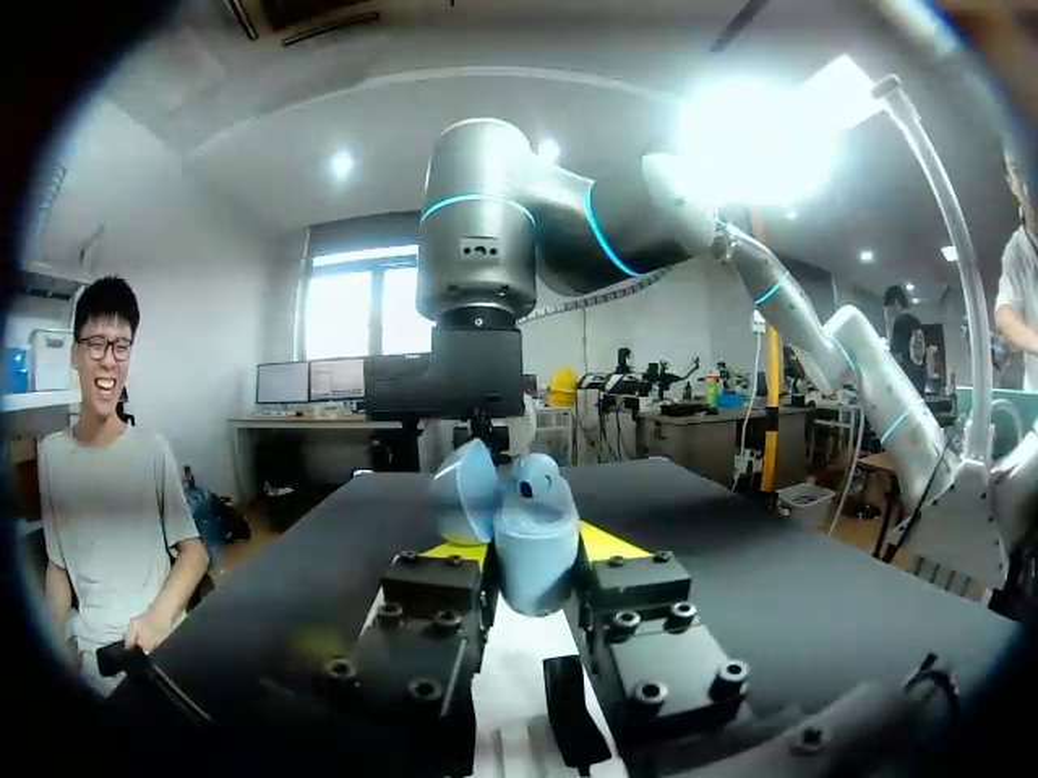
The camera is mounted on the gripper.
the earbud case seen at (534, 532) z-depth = 91 mm
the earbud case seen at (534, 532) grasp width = 25 mm
